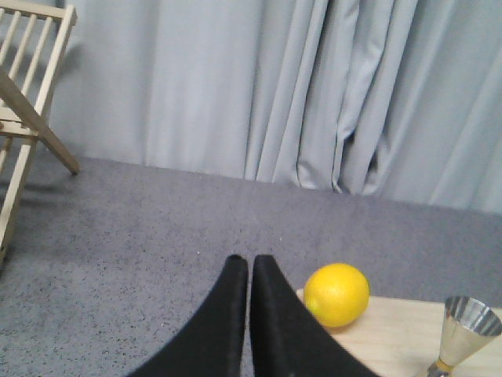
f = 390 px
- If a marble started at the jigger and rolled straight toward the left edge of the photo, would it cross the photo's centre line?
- Yes.
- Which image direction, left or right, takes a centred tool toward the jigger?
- Right.
